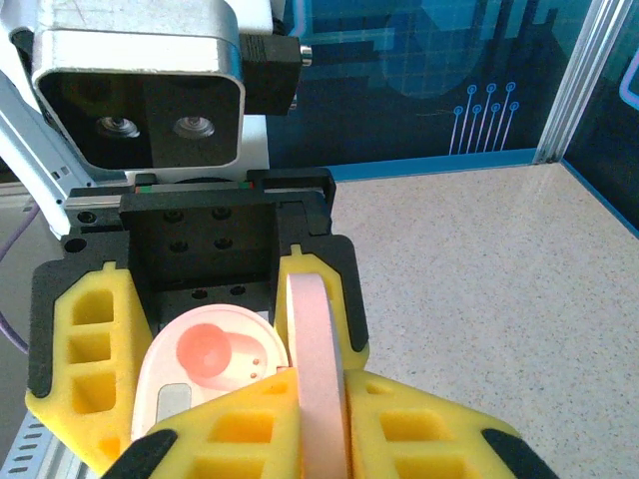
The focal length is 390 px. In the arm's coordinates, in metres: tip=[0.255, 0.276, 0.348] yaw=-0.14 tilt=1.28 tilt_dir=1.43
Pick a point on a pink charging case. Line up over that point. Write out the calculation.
Pink charging case: pixel (218, 348)
Spot straight below the gripper: (326, 388)
Error right in the picture ≈ -0.030 m
Error up in the picture ≈ 0.015 m
Picture right, in the arm's axes = (cos(yaw), sin(yaw)) = (cos(-0.14), sin(-0.14)) = (0.990, -0.140)
Picture up, in the arm's axes = (-sin(yaw), cos(yaw)) = (0.140, 0.990)
Move = error right · picture right + error up · picture up = -0.030 · (0.990, -0.140) + 0.015 · (0.140, 0.990) = (-0.028, 0.019) m
Goal = tip + move = (0.255, 0.276) + (-0.028, 0.019) = (0.227, 0.295) m
Length of the move = √((-0.028)² + 0.019²) = 0.034 m
Lined up before the move (within 0.02 m)? 0.034 ≥ 0.02, so no
